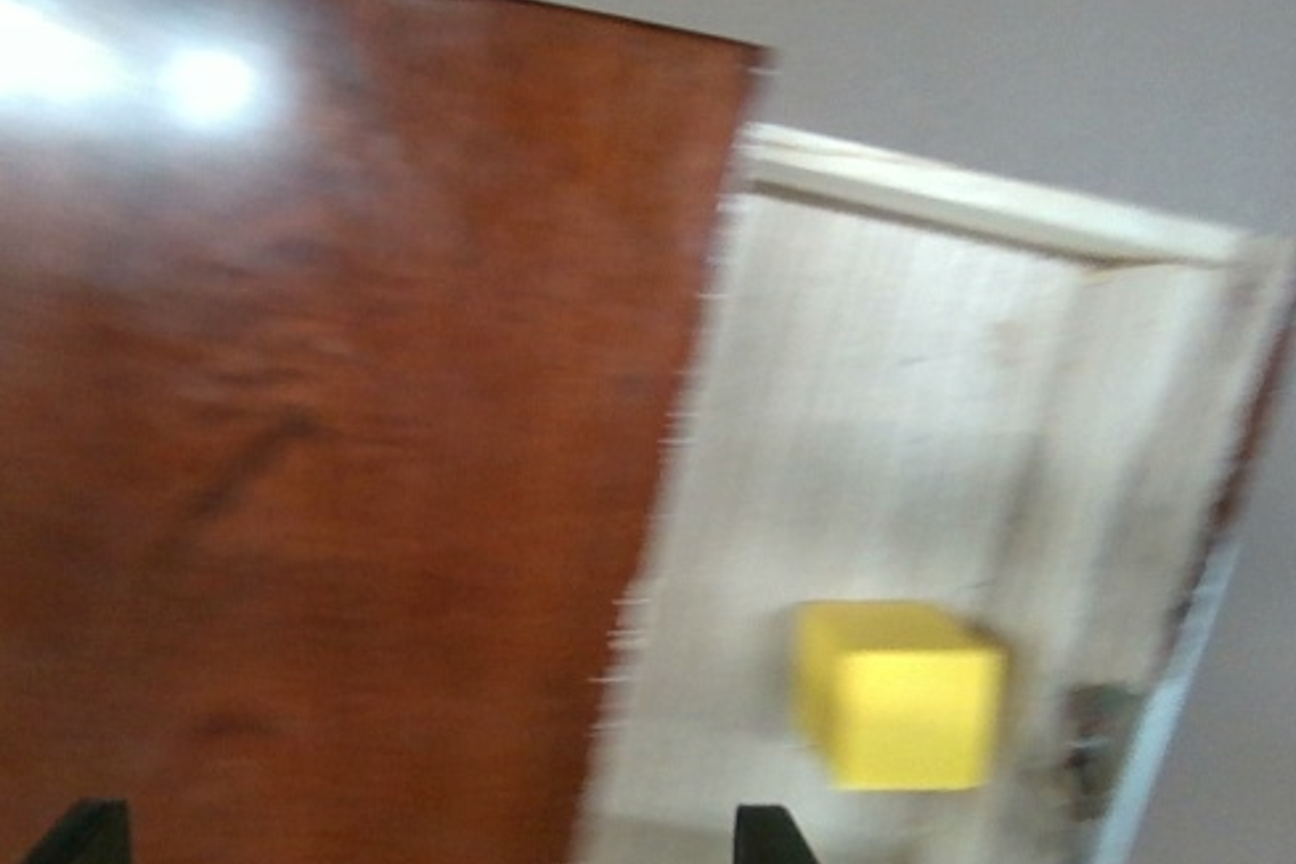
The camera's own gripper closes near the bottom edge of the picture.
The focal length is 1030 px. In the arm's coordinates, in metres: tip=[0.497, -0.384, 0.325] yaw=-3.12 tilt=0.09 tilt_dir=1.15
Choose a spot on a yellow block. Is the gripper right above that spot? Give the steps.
Yellow block: at (897, 682)
Going straight down, the gripper lands at: (475, 623)
Offset right in the image ≈ 0.133 m
Offset up in the image ≈ -0.038 m
Image right, in the arm's axes = (cos(yaw), sin(yaw)) = (cos(-3.12), sin(-3.12)) = (-1.000, -0.022)
Image up, in the arm's axes = (-sin(yaw), cos(yaw)) = (0.022, -1.000)
Move = offset right × image right + offset up × image up = 0.133 × (-1.000, -0.022) + (-0.038) × (0.022, -1.000) = (-0.134, 0.035) m
Target = tip + move = (0.497, -0.384) + (-0.134, 0.035) = (0.363, -0.349) m
Length of the move = √((-0.134)² + 0.035²) = 0.138 m
Lined up (within 0.02 m)? 0.138 ≥ 0.02, so no
